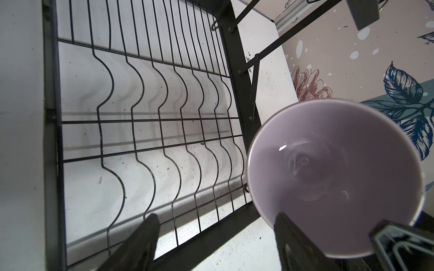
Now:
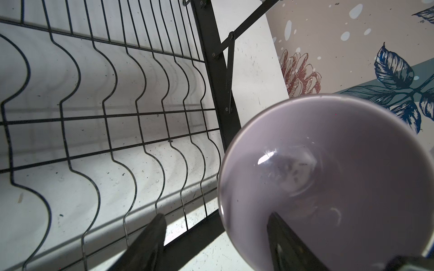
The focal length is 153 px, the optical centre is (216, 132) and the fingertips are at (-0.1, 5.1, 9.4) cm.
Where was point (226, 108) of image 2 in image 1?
[250, 116]
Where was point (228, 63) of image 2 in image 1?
[253, 79]
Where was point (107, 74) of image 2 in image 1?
[157, 87]
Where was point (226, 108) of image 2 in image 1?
[250, 117]
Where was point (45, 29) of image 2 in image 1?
[123, 53]
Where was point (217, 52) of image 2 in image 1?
[243, 70]
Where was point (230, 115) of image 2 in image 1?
[253, 123]
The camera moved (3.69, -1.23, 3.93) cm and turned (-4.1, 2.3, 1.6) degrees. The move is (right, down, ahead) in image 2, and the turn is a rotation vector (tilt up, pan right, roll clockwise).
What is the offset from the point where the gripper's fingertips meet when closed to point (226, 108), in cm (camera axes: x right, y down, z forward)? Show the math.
In image 1: (250, 116)
Lens distortion: small
With the camera's turn undone = (250, 116) rotated by (4.1, -2.3, -1.6) degrees = (243, 104)
Shift in x = 243 − 226 = 17 px
Pixels from centre = 243 − 216 = 27 px
Depth = (focal length × move right − pixels from centre × move ahead) / shift = (153 × 3.69 − 27 × 3.93) / 17 = (564.57 − 106.11) / 17 = 458.46 / 17 = 27.0 cm
Right of the camera ≈ 1.9 cm
Down from the camera ≈ -4.0 cm
Offset = (right, down, depth) − fingertips = (1.9, -4.0, 27.0) − (-0.1, 5.1, 9.4) = (2.0, -9.1, 17.6) cm
Between the fingers? no
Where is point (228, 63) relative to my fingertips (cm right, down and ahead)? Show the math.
In image 1: (253, 79)
Lens distortion: small
With the camera's turn undone = (253, 79) rotated by (4.1, -2.3, -1.6) degrees = (246, 66)
Shift in x = 246 − 228 = 18 px
Pixels from centre = 246 − 216 = 30 px
Depth = (focal length × move right − pixels from centre × move ahead) / shift = (153 × 3.69 − 30 × 3.93) / 18 = (564.57 − 117.9) / 18 = 446.67 / 18 = 24.8 cm
Right of the camera ≈ 2.1 cm
Down from the camera ≈ -10.5 cm
Offset = (right, down, depth) − fingertips = (2.1, -10.5, 24.8) − (-0.1, 5.1, 9.4) = (2.2, -15.6, 15.4) cm
Between the fingers? no
